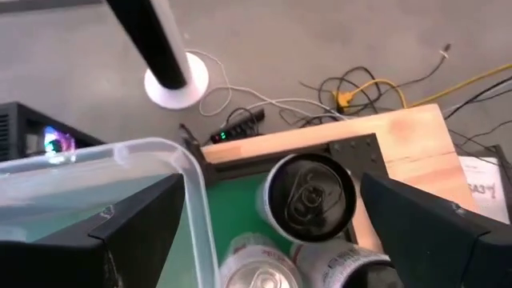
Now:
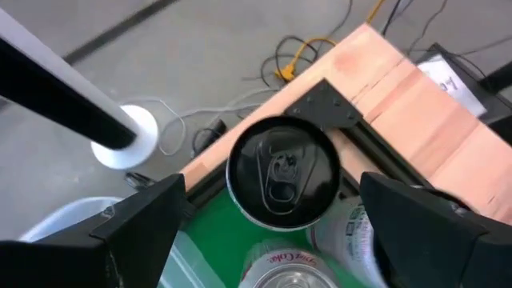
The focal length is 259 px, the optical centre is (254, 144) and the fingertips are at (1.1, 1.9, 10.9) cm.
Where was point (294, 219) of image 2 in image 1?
[297, 233]
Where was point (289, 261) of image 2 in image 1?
[275, 259]
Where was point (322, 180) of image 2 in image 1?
[335, 218]
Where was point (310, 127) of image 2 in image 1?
[344, 175]
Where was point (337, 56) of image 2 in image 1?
[395, 119]
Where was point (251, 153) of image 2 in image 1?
[293, 171]
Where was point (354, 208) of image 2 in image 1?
[343, 250]
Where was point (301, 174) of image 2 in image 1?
[321, 206]
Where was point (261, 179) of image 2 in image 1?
[291, 194]
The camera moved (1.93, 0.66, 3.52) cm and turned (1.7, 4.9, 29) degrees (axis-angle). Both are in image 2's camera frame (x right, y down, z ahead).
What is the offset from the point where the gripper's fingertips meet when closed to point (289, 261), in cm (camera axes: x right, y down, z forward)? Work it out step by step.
In image 1: (275, 259)
Lens distortion: small
Without the rotation = (275, 259) rotated by (-1.7, -4.9, -29) degrees = (309, 247)
Disparity in x = 309 − 289 = 20 px
Pixels from centre = 309 − 254 = 55 px
Depth = (focal length × move right − pixels from centre × move ahead) / disparity = (259 × 1.93 − 55 × 3.52) / 20 = (499.87 − 193.6) / 20 = 306.27 / 20 = 15.3 cm
Right of the camera = (x − centre x) × depth / focal length = (289 − 254) × 15.3 / 259 = 2.1 cm
Down from the camera = (y − centre y) × depth / focal length = (261 − 144) × 15.3 / 259 = 6.9 cm
Offset = (right, down, depth) − fingertips = (2.1, 6.9, 15.3) − (1.1, 1.9, 10.9) = (1.0, 5.0, 4.4) cm
Would the fingertips close on that exact spot? no
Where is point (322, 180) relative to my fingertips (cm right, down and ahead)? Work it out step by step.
In image 1: (335, 218)
Lens distortion: small
Without the rotation = (335, 218) rotated by (-1.7, -4.9, -29) degrees = (339, 182)
Disparity in x = 339 − 322 = 17 px
Pixels from centre = 339 − 254 = 85 px
Depth = (focal length × move right − pixels from centre × move ahead) / disparity = (259 × 1.93 − 85 × 3.52) / 17 = (499.87 − 299.2) / 17 = 200.67 / 17 = 11.8 cm
Right of the camera = (x − centre x) × depth / focal length = (322 − 254) × 11.8 / 259 = 3.1 cm
Down from the camera = (y − centre y) × depth / focal length = (180 − 144) × 11.8 / 259 = 1.6 cm
Offset = (right, down, depth) − fingertips = (3.1, 1.6, 11.8) − (1.1, 1.9, 10.9) = (2.0, -0.3, 0.9) cm
Would the fingertips close on that exact spot? maybe
